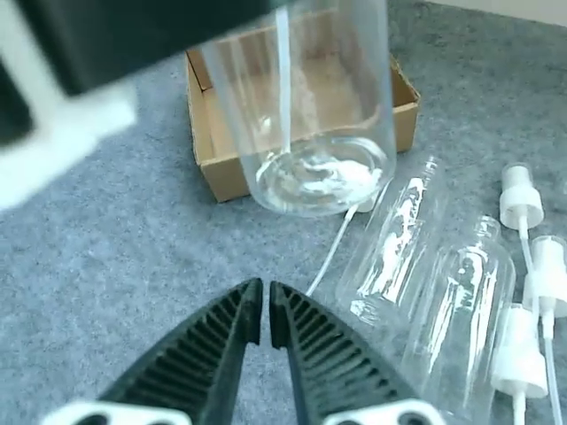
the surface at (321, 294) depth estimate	24.3 centimeters
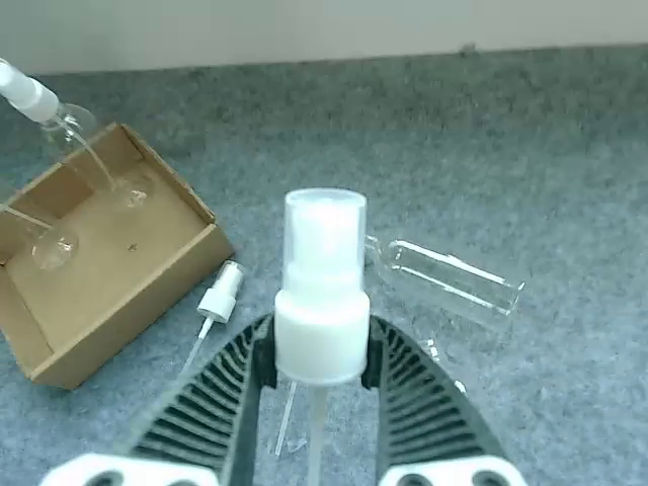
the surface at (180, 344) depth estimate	32.7 centimeters
